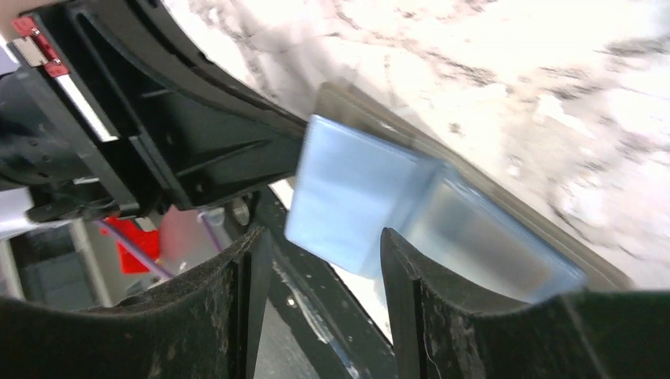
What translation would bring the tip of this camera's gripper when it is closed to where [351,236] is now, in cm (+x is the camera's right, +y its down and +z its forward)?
(1.3, 0.6, 3.8)

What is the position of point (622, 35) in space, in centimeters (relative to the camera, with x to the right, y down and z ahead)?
(8.6, -4.7, 10.2)

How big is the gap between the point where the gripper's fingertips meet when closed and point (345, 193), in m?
0.031

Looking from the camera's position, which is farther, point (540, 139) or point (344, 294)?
point (344, 294)

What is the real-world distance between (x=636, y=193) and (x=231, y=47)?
0.273 meters

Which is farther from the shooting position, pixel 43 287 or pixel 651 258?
pixel 43 287

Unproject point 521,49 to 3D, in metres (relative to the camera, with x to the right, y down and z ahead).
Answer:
(0.067, -0.052, 0.123)

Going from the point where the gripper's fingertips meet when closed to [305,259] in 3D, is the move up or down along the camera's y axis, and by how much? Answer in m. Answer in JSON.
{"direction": "down", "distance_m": 0.038}

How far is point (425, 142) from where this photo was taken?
0.542 feet

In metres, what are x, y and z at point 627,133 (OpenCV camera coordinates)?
(0.093, -0.018, 0.108)

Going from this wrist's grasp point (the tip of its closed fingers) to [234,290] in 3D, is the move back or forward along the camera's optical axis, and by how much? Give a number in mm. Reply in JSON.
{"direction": "back", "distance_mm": 53}

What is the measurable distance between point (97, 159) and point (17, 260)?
7.566ft

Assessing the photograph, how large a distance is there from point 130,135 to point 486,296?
14.7 cm

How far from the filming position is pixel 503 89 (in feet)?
0.432

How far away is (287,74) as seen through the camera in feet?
0.758

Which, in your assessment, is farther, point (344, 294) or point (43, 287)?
point (43, 287)

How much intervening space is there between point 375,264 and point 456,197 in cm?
6.6

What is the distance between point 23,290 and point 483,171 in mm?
2299

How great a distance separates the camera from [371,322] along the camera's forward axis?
24.3 cm

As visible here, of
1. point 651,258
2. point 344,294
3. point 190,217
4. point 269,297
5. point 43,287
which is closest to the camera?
point 651,258

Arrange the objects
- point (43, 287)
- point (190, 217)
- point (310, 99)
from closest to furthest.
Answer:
1. point (310, 99)
2. point (190, 217)
3. point (43, 287)

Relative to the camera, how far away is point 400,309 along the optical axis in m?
0.101

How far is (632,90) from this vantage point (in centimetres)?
10.4

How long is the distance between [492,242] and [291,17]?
0.173 metres

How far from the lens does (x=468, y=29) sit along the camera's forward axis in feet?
0.443

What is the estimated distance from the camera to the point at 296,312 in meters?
0.323

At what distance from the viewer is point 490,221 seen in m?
0.146
